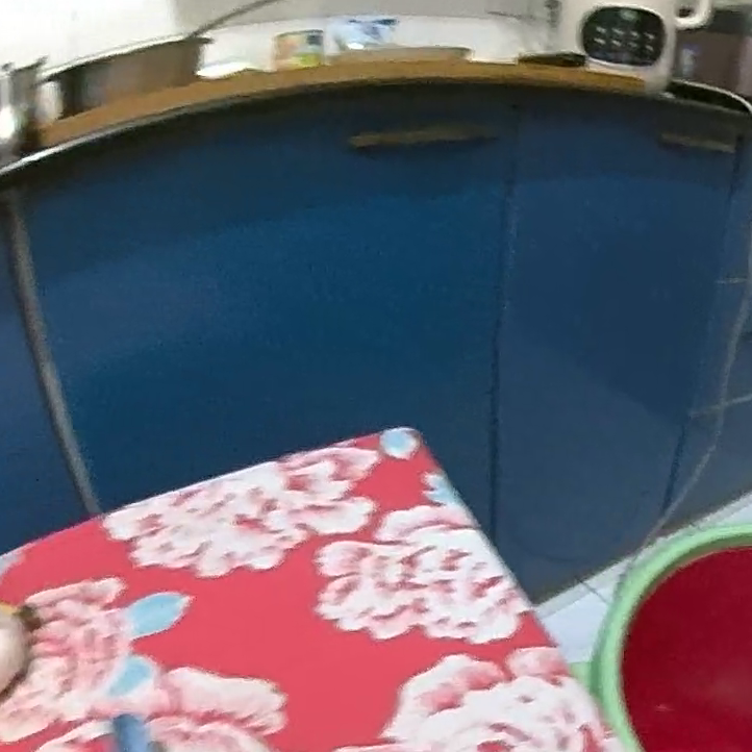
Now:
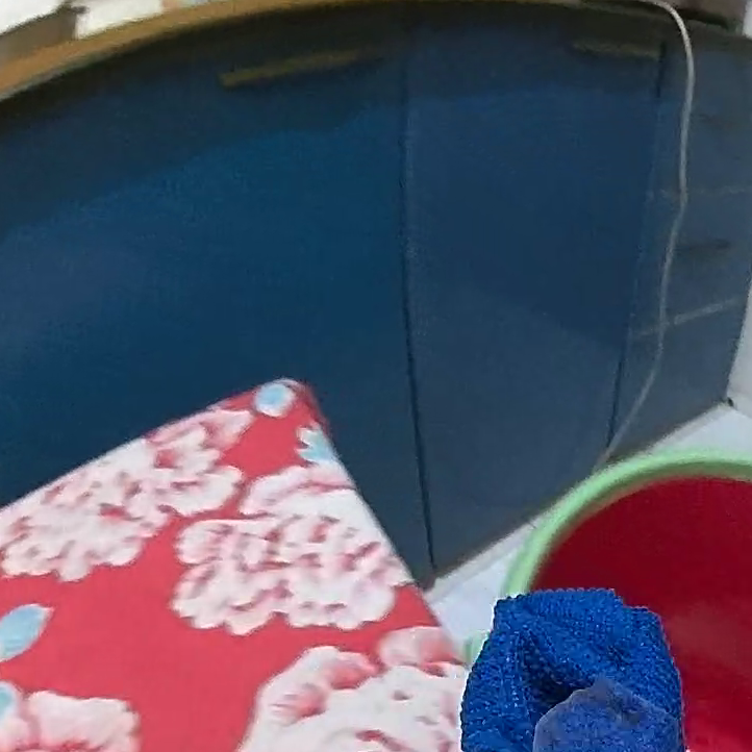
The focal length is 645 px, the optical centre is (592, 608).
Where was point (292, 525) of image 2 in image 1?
[425, 554]
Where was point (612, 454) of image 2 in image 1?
[667, 523]
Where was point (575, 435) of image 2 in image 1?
[633, 502]
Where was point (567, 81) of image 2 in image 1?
[653, 170]
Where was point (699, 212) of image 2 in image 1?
out of view
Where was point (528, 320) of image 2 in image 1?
[602, 391]
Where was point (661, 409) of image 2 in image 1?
[714, 484]
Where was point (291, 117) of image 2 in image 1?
[410, 182]
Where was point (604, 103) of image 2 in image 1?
[685, 192]
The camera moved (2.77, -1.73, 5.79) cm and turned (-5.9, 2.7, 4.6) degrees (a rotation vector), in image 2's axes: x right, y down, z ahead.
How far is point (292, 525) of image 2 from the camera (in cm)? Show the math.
In image 1: (425, 554)
Lens distortion: too large to triangulate
Depth ≈ 26.6 cm
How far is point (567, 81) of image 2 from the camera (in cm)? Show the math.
In image 1: (653, 170)
Lens distortion: too large to triangulate
Depth ≈ 53.4 cm
